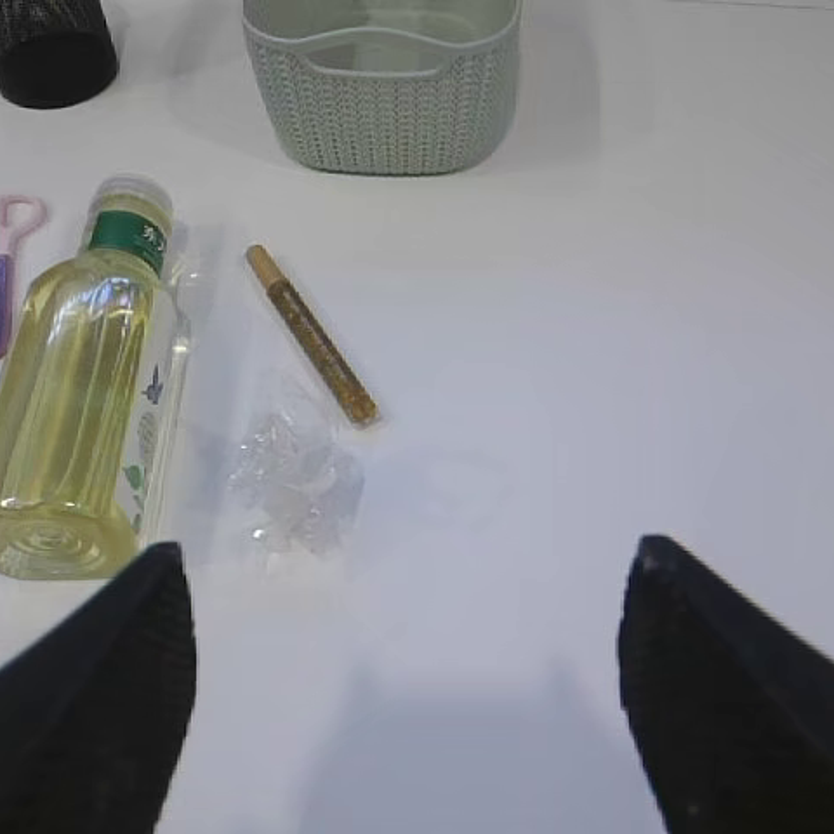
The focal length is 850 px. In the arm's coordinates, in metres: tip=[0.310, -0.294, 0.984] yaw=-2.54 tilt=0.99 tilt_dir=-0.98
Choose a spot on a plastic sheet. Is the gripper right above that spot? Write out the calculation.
Plastic sheet: at (297, 483)
Spot straight below the gripper: (386, 783)
Offset right in the picture ≈ -0.039 m
Offset up in the picture ≈ 0.124 m
Picture right, in the arm's axes = (cos(yaw), sin(yaw)) = (cos(-2.54), sin(-2.54)) = (-0.824, -0.566)
Picture up, in the arm's axes = (-sin(yaw), cos(yaw)) = (0.566, -0.824)
Move = offset right · picture right + offset up · picture up = -0.039 · (-0.824, -0.566) + 0.124 · (0.566, -0.824) = (0.102, -0.080) m
Goal = tip + move = (0.310, -0.294) + (0.102, -0.080) = (0.412, -0.374) m
Length of the move = √(0.102² + (-0.080)²) = 0.130 m
Lined up (within 0.02 m)? 0.130 ≥ 0.02, so no
